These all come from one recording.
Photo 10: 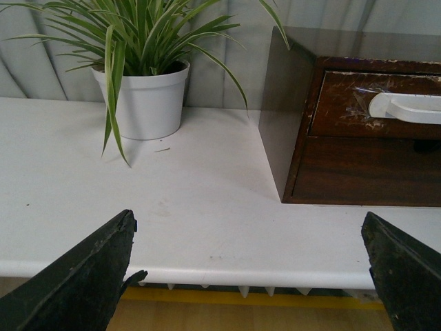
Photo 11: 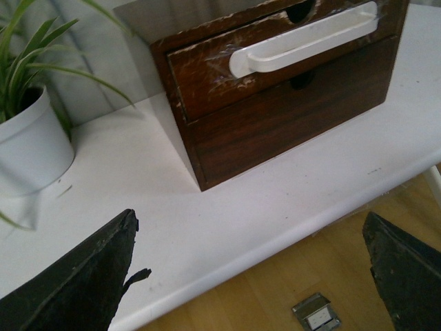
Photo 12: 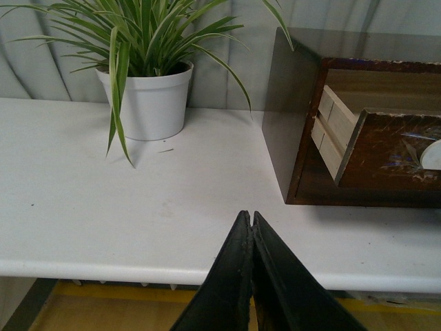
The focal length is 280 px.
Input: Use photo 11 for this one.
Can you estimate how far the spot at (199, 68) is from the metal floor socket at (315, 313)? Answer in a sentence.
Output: Between the metal floor socket at (315, 313) and the spot at (199, 68), the distance is 88.0 centimeters.
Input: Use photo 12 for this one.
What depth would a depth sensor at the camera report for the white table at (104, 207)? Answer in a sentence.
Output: The white table at (104, 207) sits 38.4 centimeters from the camera.
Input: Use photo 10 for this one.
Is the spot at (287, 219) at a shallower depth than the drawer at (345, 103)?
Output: no
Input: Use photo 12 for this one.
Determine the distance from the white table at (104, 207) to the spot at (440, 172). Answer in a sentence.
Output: Going straight from the white table at (104, 207) to the spot at (440, 172) covers 38.9 centimeters.
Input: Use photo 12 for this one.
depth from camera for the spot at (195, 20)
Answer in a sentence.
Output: Relative to the camera, the spot at (195, 20) sits at a depth of 55.4 centimeters.
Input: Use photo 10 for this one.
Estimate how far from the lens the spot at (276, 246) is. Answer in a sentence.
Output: The spot at (276, 246) sits 33.9 centimeters from the camera.
